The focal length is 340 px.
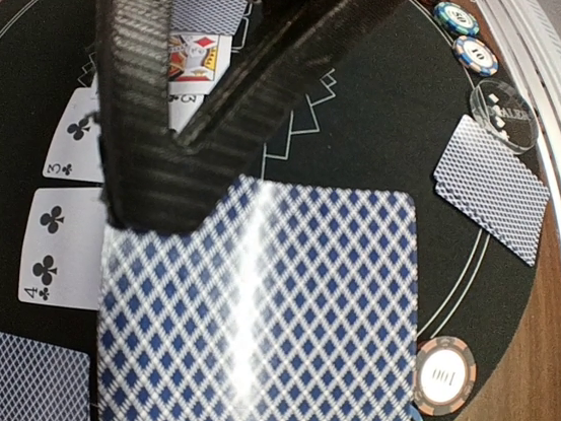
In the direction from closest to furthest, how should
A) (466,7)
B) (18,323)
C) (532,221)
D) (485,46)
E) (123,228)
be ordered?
(123,228) → (18,323) → (532,221) → (485,46) → (466,7)

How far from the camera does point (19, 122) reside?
0.550 ft

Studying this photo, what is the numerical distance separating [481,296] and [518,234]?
0.052 m

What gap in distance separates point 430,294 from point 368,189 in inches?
2.51

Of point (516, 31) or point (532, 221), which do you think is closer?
point (532, 221)

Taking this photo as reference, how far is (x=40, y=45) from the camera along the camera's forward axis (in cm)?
19.0

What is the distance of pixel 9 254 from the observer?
142 millimetres

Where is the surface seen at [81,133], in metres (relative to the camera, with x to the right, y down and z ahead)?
(-0.112, -0.045, 0.169)

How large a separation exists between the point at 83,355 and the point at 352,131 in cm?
18.1

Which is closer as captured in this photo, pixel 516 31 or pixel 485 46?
pixel 485 46

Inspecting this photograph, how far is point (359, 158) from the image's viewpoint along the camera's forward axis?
7.14 inches

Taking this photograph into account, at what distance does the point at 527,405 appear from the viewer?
146 mm

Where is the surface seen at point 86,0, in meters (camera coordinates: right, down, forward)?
(-0.153, -0.171, 0.209)

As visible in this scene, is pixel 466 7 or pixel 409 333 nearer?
pixel 409 333

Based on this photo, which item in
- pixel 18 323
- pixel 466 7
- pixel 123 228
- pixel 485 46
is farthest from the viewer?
pixel 466 7

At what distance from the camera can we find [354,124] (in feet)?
0.619

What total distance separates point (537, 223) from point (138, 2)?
0.786 ft

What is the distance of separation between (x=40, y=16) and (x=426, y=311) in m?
0.345

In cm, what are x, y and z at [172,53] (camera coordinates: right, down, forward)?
(-6.6, -9.9, 19.2)

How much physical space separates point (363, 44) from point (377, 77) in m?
0.031

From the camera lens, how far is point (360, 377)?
0.058 m

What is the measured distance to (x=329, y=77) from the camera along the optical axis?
198 millimetres

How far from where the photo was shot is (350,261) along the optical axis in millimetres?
62
